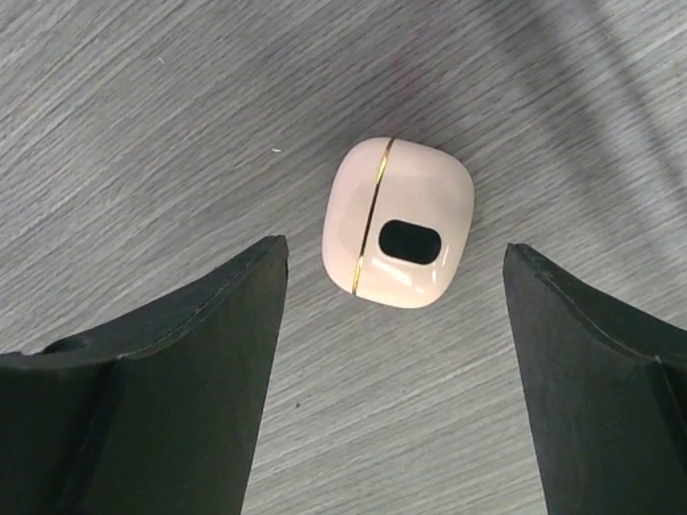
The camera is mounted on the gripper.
Before I do anything, I need to know how wide the closed cream-white charging case is.
Answer: 4.3 centimetres.
